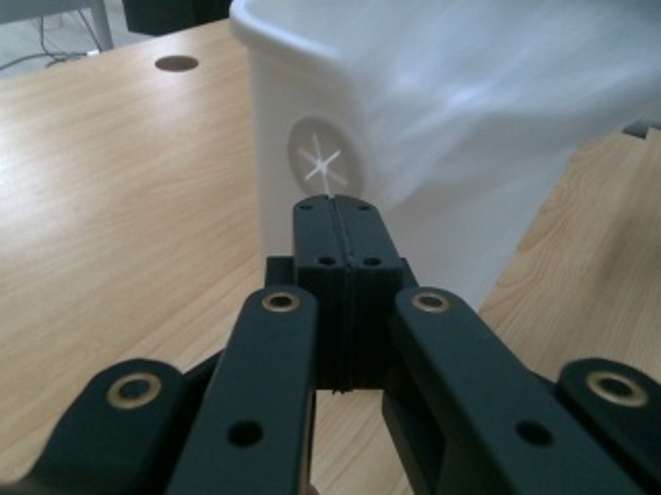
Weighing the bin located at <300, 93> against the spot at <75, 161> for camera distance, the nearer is the bin located at <300, 93>.
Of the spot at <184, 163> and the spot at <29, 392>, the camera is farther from the spot at <184, 163>.
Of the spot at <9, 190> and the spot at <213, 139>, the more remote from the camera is the spot at <213, 139>.
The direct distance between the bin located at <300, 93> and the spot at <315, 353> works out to 93mm.
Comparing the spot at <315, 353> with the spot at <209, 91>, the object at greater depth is the spot at <209, 91>.
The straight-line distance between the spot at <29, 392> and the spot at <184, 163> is 204mm.
